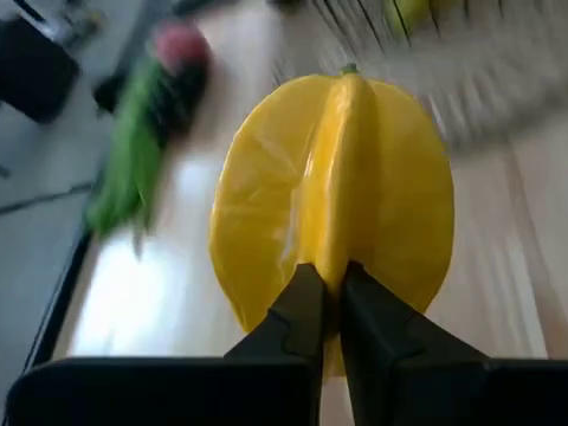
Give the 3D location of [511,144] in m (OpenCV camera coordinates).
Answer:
(0.181, -0.054, 0.295)

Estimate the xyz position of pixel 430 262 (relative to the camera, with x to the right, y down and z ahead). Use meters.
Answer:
(0.044, 0.015, 0.114)

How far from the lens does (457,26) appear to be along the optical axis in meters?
0.375

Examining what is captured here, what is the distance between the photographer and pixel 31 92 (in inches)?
115.04

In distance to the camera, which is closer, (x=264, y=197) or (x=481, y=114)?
(x=264, y=197)

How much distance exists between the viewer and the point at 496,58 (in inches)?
13.30

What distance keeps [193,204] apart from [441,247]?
1.232ft

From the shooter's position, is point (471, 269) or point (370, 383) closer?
point (370, 383)

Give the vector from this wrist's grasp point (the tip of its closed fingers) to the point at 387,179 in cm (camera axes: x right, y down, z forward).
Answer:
(1.5, -3.0, 0.0)

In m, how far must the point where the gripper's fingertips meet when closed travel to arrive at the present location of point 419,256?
0.026

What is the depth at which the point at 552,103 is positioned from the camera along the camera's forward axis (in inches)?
11.49

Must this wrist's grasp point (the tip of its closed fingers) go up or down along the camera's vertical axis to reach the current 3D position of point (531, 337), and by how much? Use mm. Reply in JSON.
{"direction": "down", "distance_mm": 59}

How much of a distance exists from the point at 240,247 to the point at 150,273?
0.353 m

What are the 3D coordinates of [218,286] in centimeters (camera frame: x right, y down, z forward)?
(-6.4, 7.3, 38.0)

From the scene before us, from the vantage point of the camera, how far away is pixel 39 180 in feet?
8.981

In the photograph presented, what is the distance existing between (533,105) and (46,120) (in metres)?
3.650

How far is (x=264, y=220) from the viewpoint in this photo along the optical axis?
0.118 meters

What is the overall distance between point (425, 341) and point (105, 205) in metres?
0.500

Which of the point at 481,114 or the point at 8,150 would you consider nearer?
the point at 481,114

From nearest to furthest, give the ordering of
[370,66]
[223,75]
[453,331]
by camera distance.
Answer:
[453,331] < [370,66] < [223,75]

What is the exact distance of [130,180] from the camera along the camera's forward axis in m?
0.497

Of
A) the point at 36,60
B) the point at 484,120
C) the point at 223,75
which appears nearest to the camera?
the point at 484,120

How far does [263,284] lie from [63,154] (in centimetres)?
307.1

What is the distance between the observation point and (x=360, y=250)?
0.105 m

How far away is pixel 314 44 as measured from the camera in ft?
1.583

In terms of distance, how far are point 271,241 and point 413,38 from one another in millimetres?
369

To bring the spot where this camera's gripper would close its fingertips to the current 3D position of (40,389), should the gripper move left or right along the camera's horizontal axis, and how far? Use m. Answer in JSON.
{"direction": "left", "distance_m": 0.037}
